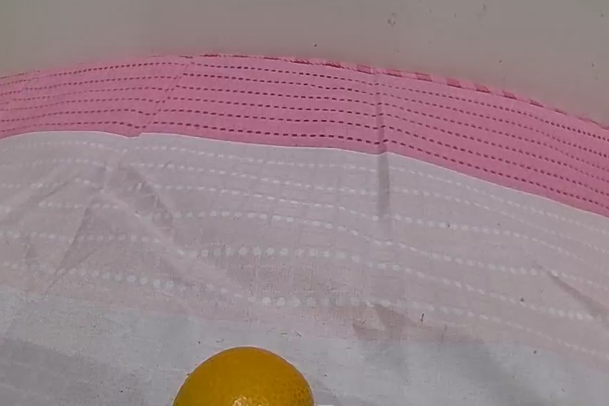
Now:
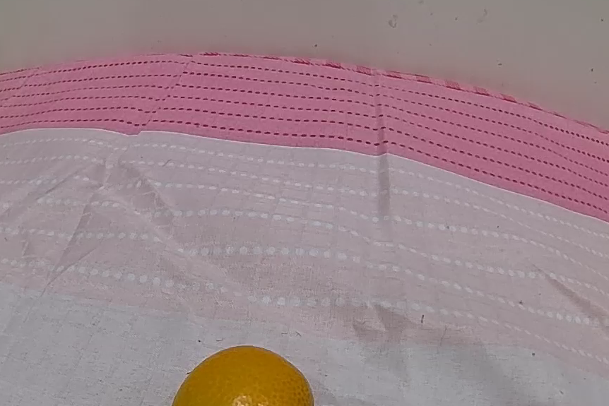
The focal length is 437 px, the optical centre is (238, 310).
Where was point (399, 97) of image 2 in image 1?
[399, 95]
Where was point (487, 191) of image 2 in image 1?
[488, 189]
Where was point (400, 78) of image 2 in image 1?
[401, 77]
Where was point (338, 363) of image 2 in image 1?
[338, 362]
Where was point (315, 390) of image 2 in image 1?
[315, 390]
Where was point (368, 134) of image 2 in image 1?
[368, 133]
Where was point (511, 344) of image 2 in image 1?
[512, 342]
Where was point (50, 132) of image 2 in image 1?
[51, 135]
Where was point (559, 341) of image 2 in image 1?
[561, 338]
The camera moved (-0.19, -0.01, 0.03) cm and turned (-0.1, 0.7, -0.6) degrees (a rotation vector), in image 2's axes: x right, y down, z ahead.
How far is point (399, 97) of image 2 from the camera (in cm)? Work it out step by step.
In image 1: (399, 95)
Lens distortion: too large to triangulate
Depth ≈ 27.5 cm
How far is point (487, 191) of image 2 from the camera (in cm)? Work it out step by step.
In image 1: (488, 189)
Lens distortion: too large to triangulate
Depth ≈ 20.5 cm
